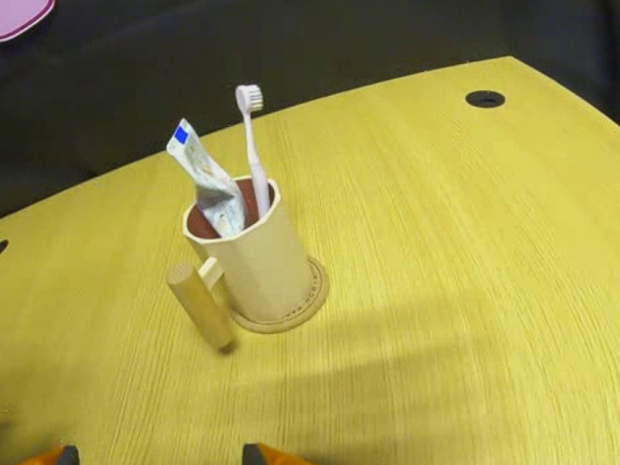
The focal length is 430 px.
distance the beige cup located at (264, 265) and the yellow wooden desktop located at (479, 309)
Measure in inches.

About 6.5 in apart.

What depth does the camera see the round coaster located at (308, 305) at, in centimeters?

The depth is 33.0 cm.

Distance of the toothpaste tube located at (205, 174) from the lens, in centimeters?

28.7 cm or so.

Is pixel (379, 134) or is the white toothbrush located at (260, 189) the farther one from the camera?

I think pixel (379, 134).

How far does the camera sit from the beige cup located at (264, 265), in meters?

Maybe 0.299 m.

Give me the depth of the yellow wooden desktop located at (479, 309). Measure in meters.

The yellow wooden desktop located at (479, 309) sits about 0.289 m away.

